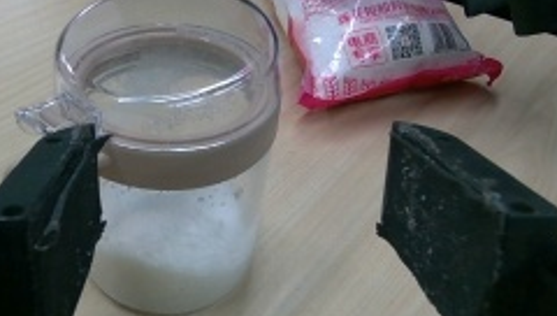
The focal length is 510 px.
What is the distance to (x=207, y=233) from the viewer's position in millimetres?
179

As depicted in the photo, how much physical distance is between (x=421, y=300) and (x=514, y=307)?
163 millimetres

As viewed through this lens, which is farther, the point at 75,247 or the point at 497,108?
the point at 497,108

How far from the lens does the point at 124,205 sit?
0.163m

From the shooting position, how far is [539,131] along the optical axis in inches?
13.59

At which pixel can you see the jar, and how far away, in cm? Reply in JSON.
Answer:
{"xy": [170, 131], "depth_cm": 14.8}

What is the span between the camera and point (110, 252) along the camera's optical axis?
18.4 cm

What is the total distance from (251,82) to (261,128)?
1.5 centimetres

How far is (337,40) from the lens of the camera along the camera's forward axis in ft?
1.040

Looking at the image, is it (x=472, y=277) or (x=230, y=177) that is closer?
(x=472, y=277)

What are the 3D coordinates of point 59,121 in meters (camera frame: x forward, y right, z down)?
(0.134, -0.061, -0.010)

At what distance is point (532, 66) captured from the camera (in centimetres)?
41.0

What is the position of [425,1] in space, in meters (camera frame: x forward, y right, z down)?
(0.344, 0.096, -0.104)

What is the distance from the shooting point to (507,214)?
0.241ft

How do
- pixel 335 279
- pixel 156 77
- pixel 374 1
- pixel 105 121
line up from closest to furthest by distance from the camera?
pixel 105 121 → pixel 156 77 → pixel 335 279 → pixel 374 1

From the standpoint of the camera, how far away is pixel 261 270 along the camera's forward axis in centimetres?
23.3

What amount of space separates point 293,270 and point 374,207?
0.062m

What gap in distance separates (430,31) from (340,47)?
2.31 inches
